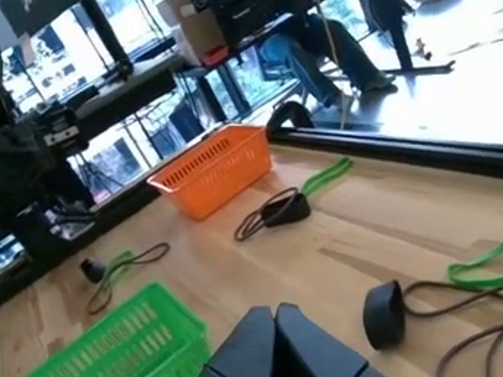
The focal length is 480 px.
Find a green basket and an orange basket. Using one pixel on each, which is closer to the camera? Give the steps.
Green basket: at (116, 376), depth: about 39.7 cm
Orange basket: at (220, 165), depth: about 59.3 cm
Depths: 39.7 < 59.3
Closer: green basket
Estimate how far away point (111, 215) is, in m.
0.751
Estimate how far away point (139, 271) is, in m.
0.576
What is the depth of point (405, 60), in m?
3.189
